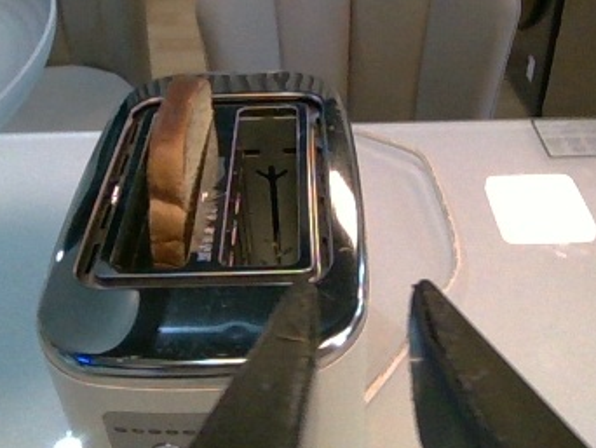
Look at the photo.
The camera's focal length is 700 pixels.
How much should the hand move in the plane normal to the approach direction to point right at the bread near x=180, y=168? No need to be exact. It's 7 cm to the left and 12 cm down in the gripper's frame.
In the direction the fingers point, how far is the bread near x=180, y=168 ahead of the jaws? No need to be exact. The bread near x=180, y=168 is 22 cm ahead.
